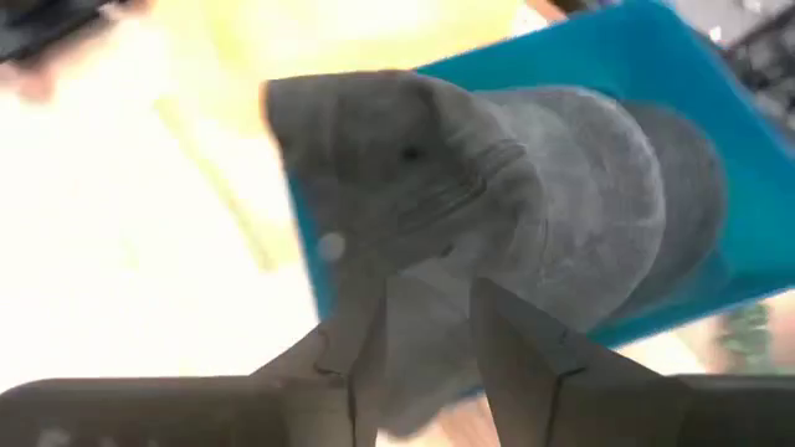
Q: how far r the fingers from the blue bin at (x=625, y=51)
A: About 25.3 cm.
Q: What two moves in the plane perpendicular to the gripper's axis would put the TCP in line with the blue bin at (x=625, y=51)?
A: Right: 14.3 cm, then up: 7.1 cm.
